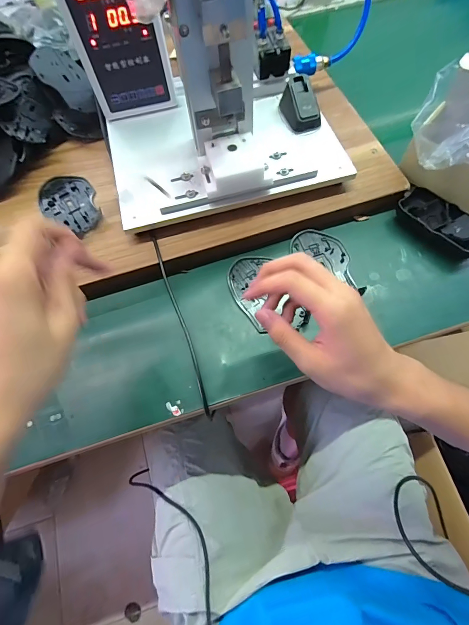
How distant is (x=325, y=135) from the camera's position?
443 millimetres

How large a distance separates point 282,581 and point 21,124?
688mm

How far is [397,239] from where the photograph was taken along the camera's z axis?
1.422 ft

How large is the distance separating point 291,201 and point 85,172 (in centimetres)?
30.2

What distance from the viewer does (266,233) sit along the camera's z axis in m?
0.427

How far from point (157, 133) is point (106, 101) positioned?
0.082 meters

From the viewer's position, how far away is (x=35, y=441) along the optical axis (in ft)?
1.168

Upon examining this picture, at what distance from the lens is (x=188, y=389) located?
36.6 cm

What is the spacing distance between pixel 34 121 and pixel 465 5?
1208mm

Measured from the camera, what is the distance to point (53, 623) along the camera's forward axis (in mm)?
862

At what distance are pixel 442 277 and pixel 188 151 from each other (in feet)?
1.217

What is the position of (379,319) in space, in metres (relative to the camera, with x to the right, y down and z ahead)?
(0.176, 0.008, 0.391)

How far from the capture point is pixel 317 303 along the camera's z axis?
248mm

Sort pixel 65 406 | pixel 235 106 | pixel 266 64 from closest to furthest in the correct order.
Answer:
pixel 235 106 < pixel 65 406 < pixel 266 64

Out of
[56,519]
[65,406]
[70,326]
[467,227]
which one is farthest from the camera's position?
[56,519]

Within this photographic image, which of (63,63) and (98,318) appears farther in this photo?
(63,63)

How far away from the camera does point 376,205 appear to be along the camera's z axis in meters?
0.436

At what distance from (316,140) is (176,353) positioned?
338mm

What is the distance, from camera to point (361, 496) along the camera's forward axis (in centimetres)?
43.5

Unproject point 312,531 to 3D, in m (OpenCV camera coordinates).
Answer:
(0.103, 0.288, 0.425)

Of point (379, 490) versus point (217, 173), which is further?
point (379, 490)

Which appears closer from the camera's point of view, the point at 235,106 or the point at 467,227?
the point at 235,106

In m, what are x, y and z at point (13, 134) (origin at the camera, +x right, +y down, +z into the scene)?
(-0.301, -0.243, 0.440)
